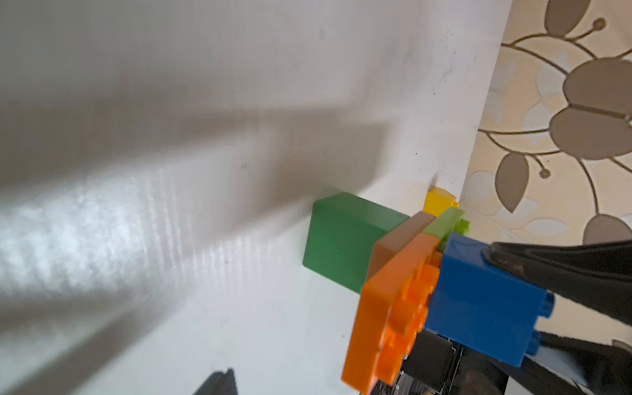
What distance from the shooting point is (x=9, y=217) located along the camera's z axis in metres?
0.069

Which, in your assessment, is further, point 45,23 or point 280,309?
point 280,309

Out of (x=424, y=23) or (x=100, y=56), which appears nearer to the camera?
(x=100, y=56)

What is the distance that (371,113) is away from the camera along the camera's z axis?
7.25 inches

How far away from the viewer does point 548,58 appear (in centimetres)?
53.5

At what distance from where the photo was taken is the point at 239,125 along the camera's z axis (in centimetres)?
10.6

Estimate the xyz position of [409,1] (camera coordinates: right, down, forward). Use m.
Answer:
(0.051, -0.097, 0.180)

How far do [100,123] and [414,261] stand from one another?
10.0cm

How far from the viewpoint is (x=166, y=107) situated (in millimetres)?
86

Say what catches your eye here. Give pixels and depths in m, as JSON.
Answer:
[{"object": "green brick", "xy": [342, 245], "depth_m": 0.162}]

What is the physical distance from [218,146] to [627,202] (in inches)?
27.45

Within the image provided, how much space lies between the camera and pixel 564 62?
1.726 feet

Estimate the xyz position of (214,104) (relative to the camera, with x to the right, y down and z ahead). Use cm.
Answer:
(-2.7, -2.4, 9.6)

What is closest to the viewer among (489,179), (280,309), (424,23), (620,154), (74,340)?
(74,340)

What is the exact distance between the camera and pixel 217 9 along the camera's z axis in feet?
0.288

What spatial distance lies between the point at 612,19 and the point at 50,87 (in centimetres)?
68.1

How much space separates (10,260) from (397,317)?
9.0 cm

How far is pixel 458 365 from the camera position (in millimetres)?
439
